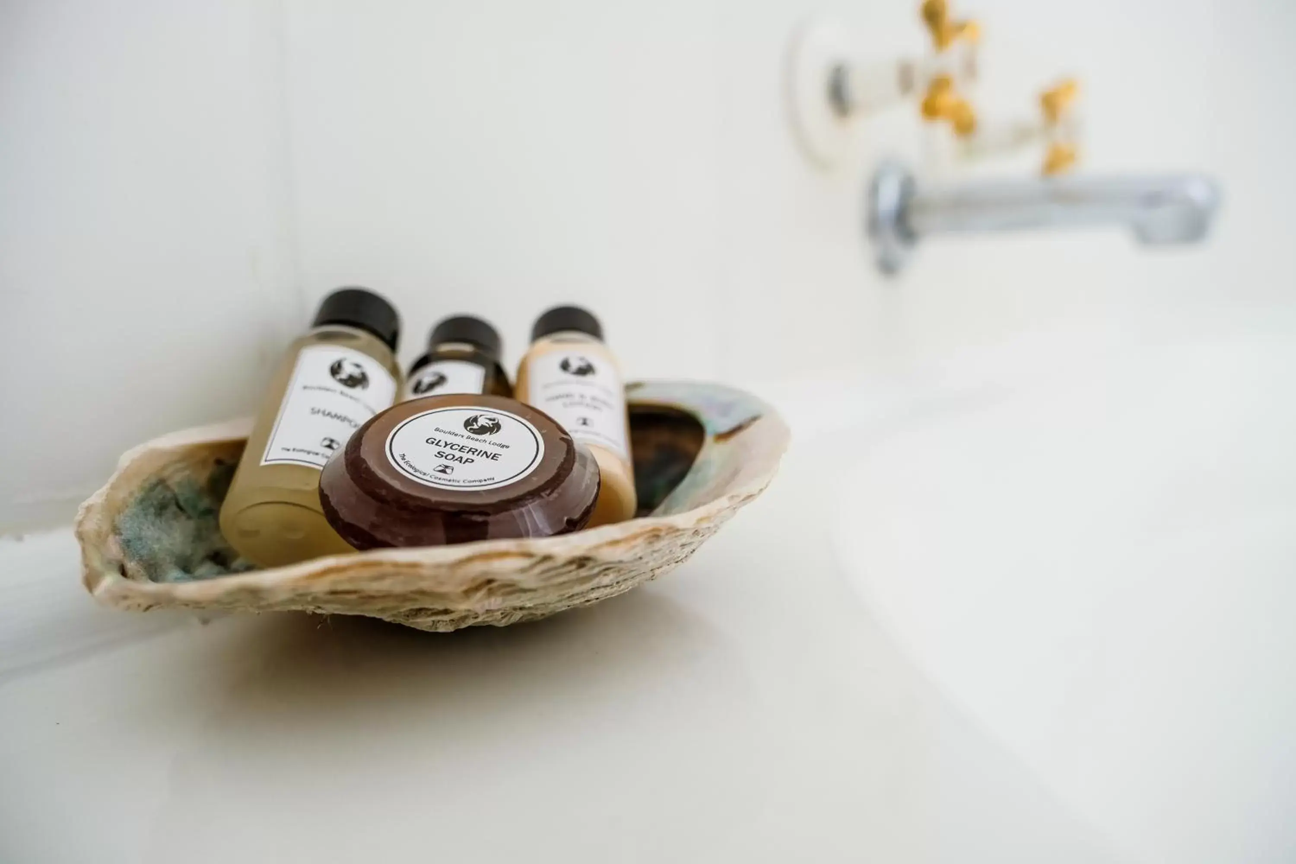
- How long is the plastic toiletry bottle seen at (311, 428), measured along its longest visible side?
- 0.069 m
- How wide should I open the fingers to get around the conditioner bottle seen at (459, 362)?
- 0.027 m
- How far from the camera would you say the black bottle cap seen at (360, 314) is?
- 0.276 m
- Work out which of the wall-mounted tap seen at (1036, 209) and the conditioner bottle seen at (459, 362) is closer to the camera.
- The conditioner bottle
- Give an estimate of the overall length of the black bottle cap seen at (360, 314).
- 0.022 m
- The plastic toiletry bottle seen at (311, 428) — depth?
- 0.244 m
